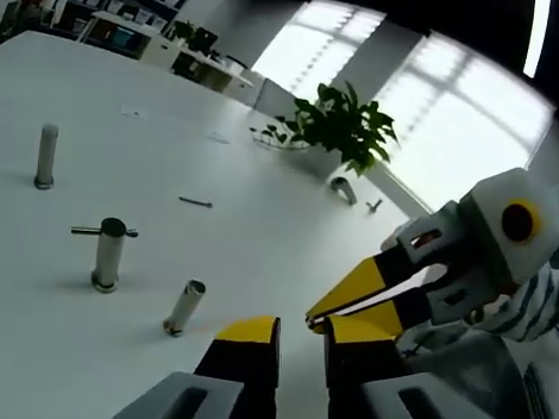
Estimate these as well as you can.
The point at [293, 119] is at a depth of 5 ft.
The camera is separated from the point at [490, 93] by 6 ft.
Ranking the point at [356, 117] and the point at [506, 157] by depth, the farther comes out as the point at [506, 157].
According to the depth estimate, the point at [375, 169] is 8 ft from the camera.
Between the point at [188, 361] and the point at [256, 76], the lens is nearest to the point at [188, 361].
